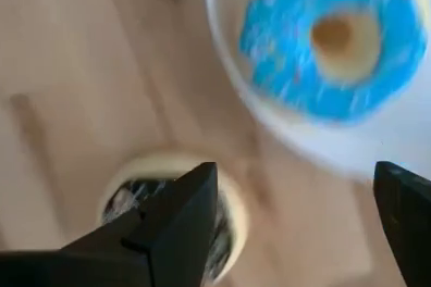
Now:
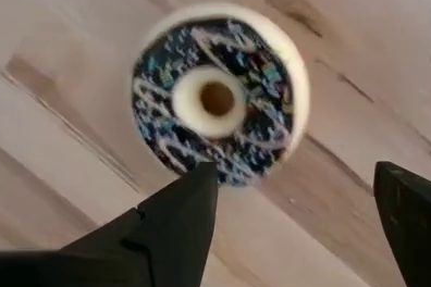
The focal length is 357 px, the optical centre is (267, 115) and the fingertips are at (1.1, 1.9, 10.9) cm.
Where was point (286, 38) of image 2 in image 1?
[246, 211]
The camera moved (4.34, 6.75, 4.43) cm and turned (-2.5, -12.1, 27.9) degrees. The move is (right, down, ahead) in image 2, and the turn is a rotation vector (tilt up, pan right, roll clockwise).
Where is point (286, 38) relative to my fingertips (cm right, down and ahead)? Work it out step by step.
Same point in image 1: (246, 211)
Lens distortion: small
Corrected for the turn = (246, 211) rotated by (2.5, 12.1, -27.9) degrees = (363, 177)
Shift in y = 177 - 38 = 139 px
Pixels from centre = 177 - 115 = 62 px
Depth = (focal length · move down - pixels from centre · move ahead) / shift = (357 · 6.75 - 62 · 4.43) / 139 = (2409.75 - 274.66) / 139 = 2135.09 / 139 = 15.4 cm
Right of the camera = (x - centre x) · depth / focal length = (286 - 267) · 15.4 / 357 = 0.8 cm
Down from the camera = (y - centre y) · depth / focal length = (38 - 115) · 15.4 / 357 = -3.3 cm
From the fingertips = (right, down, depth) - fingertips = (0.8, -3.3, 15.4) - (1.1, 1.9, 10.9) = (-0.3, -5.2, 4.5) cm
Between the fingers? no
